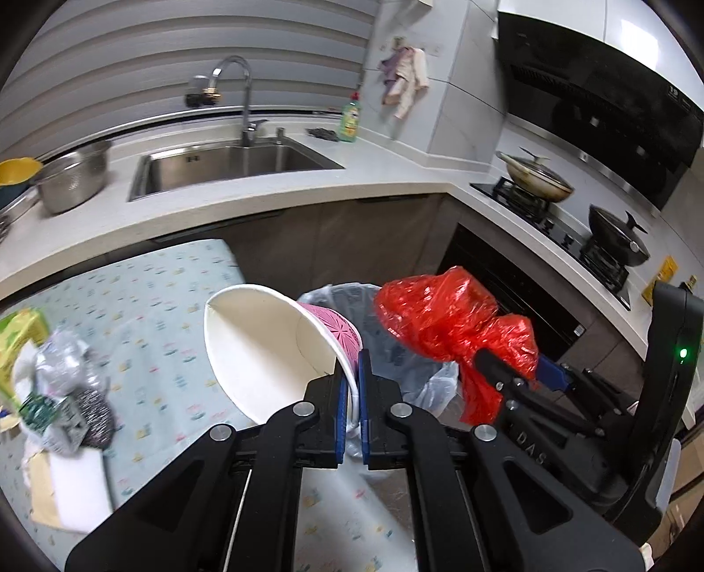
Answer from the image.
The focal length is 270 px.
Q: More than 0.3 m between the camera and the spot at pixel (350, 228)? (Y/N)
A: Y
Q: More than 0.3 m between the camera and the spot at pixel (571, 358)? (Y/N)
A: Y
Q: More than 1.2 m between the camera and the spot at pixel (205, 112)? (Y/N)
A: N
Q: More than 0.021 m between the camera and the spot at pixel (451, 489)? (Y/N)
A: Y
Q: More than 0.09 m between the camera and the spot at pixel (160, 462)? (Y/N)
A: Y
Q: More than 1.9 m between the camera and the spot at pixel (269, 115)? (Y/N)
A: N
